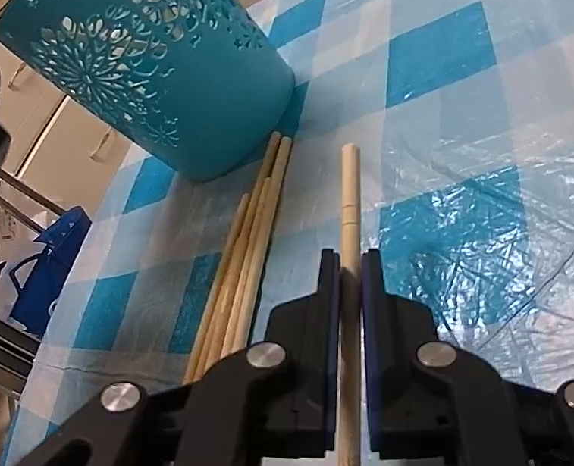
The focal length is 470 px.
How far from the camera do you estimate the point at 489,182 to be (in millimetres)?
150

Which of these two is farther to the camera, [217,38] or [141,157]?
[141,157]

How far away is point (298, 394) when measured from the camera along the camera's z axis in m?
0.075

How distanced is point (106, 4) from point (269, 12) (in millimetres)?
222

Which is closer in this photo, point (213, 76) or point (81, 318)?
point (213, 76)

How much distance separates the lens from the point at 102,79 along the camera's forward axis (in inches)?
8.60

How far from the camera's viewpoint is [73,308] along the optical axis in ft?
1.057

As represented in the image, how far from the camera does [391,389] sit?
0.238 ft

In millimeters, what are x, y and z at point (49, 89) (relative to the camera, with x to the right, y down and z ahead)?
(-717, -386, 1208)

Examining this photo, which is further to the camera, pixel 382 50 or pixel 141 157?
pixel 141 157

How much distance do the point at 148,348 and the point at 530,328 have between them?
0.186m

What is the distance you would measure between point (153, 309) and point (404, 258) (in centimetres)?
15.2

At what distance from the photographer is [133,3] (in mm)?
194

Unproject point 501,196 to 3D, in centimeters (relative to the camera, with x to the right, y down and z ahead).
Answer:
(7.1, -1.1, 14.4)

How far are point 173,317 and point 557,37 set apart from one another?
0.737ft

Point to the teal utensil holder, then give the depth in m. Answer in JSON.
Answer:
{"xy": [152, 39], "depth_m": 0.209}

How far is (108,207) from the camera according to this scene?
0.374 meters

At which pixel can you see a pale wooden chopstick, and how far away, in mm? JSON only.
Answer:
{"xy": [349, 190], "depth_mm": 146}

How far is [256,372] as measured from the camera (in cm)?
7.6
